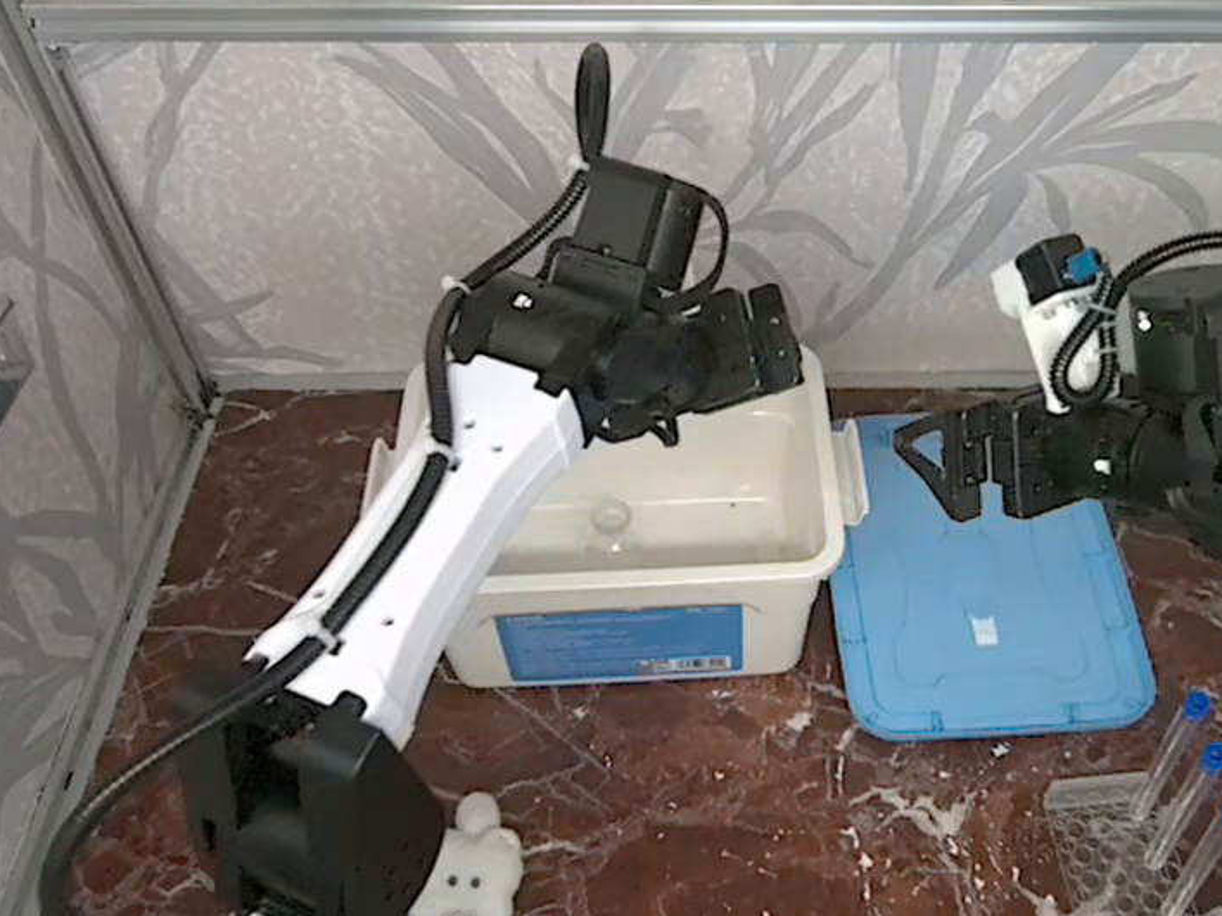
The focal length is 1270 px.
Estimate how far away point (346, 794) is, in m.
0.493
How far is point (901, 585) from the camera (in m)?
1.080
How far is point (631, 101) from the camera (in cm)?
104.8
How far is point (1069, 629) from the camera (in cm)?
105.4
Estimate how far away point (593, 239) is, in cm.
66.2
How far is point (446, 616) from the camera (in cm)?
55.9
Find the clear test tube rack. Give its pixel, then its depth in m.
(1108, 892), 0.912 m
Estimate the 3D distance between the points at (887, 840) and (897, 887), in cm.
3.6
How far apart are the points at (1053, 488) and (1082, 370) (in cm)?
6.7
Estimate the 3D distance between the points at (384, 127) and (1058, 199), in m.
0.586
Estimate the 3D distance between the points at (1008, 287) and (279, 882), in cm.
47.4
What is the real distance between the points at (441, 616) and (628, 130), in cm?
62.5
